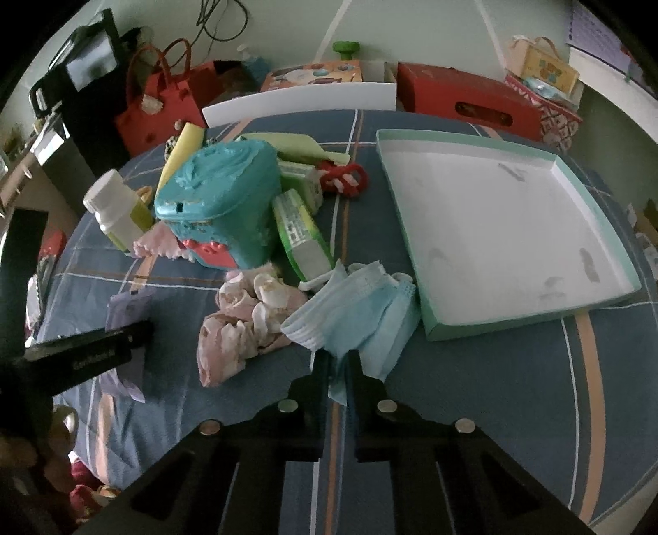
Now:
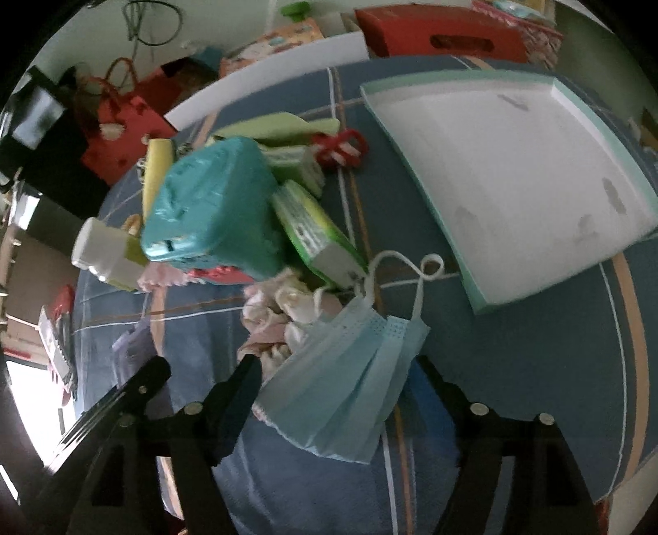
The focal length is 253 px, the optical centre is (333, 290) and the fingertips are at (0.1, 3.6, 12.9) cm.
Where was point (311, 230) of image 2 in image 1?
[299, 227]
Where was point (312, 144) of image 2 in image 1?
[321, 168]
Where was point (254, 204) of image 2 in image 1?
[258, 197]
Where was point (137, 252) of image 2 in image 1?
[142, 216]
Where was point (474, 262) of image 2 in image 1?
[436, 294]
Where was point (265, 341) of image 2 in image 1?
[232, 315]
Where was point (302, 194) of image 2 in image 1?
[299, 202]
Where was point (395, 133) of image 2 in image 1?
[393, 176]
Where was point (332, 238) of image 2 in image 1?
[314, 237]
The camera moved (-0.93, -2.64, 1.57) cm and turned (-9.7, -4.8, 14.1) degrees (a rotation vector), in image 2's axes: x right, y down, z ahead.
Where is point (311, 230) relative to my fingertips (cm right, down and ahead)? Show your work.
Same point in image 1: (299, 227)
Lens distortion: small
With the camera's turn undone = (299, 227) rotated by (9.7, 4.8, -14.1) degrees = (299, 189)
Disparity in y = 189 - 230 = -41 px
Pixels from centre = 189 - 290 = -101 px
Depth = (focal length × move down - pixels from centre × move ahead) / disparity = (253 × (-2.64) - (-101) × 1.57) / (-41) = (-667.92 - (-158.57)) / (-41) = -509.35 / (-41) = 12.4 cm
Right of the camera = (x - centre x) × depth / focal length = (311 - 333) × 12.4 / 253 = -1.1 cm
Down from the camera = (y - centre y) × depth / focal length = (230 - 290) × 12.4 / 253 = -2.9 cm
From the fingertips = (right, down, depth) - fingertips = (-1.1, -2.9, 12.4) - (0.1, 3.6, 12.9) = (-1.2, -6.5, -0.5) cm
Is that point where the fingertips would close? no
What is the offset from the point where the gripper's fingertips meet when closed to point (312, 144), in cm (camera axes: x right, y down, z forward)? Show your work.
Same point in image 1: (321, 168)
Lens distortion: too large to triangulate
Estimated depth ≈ 18.4 cm
Right of the camera ≈ -1.7 cm
Down from the camera ≈ -12.1 cm
From the fingertips = (right, down, depth) - fingertips = (-1.7, -12.1, 18.4) - (0.1, 3.6, 12.9) = (-1.8, -15.7, 5.5) cm
Is that point where the fingertips would close? no
